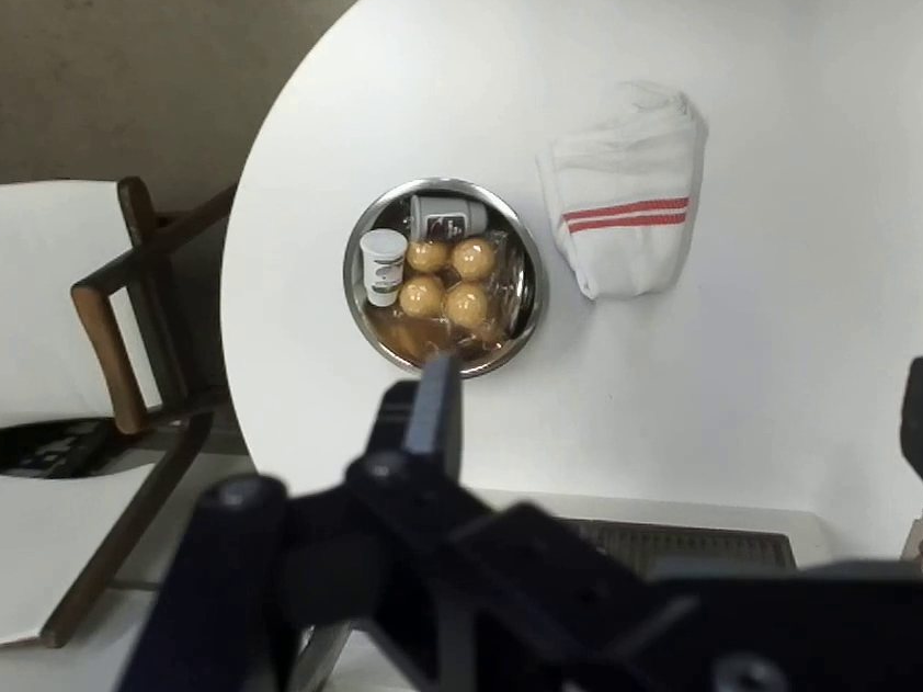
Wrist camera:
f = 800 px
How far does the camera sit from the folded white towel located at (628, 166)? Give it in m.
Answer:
0.813m
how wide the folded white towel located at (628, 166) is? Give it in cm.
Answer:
16.0cm
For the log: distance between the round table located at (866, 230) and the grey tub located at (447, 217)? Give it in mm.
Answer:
430mm
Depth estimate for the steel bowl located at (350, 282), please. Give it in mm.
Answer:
843mm
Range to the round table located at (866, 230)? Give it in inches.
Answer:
32.6in
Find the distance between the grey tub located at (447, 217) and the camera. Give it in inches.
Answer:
31.8in
